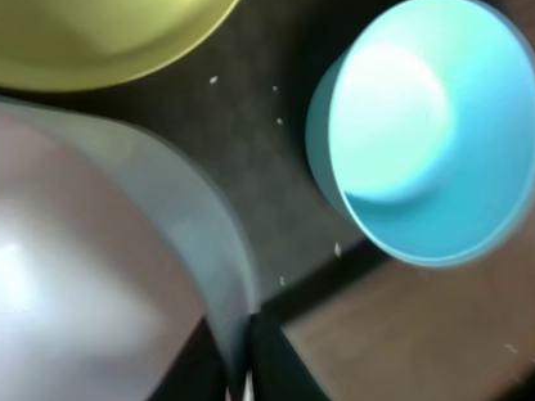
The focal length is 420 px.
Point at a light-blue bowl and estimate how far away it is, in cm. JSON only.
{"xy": [428, 139], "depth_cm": 23.2}
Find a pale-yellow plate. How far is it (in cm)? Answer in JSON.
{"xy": [26, 21], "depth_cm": 17.0}
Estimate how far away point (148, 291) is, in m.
0.129
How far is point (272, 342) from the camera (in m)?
0.076
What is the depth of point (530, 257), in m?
0.267
